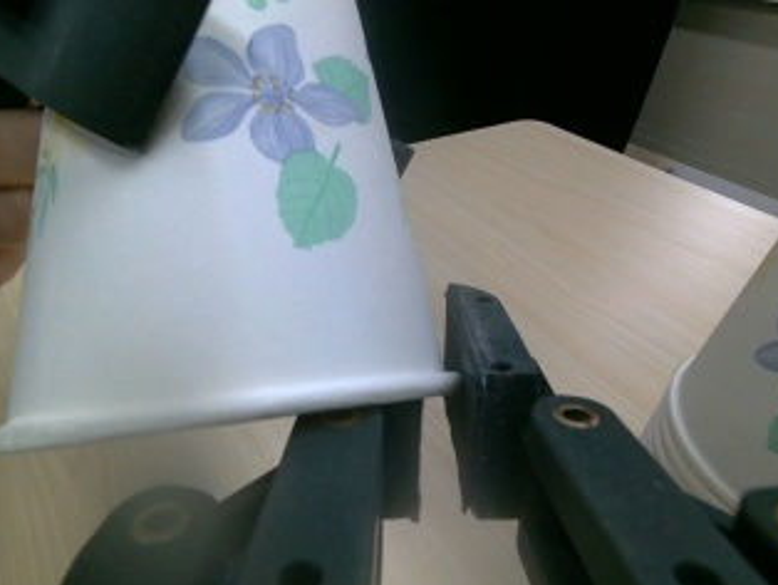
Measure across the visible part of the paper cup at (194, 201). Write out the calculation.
Actual size ≈ 4.7 cm
Edges: (178, 75), (224, 422)
Size in the image = √((224 - 178)² + (422 - 75)²) = 350 px
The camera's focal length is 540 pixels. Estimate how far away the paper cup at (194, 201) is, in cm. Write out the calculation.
Distance from the camera = focal length × actual size / size in the image = 540 × 4.7 / 350 = 7.3 cm
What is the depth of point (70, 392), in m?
0.083
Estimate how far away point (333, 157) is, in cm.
7.7
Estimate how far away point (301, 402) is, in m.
0.069
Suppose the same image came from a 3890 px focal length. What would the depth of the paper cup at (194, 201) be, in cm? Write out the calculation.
Distance from the camera = focal length × actual size / size in the image = 3890 × 4.7 / 350 = 52.2 cm
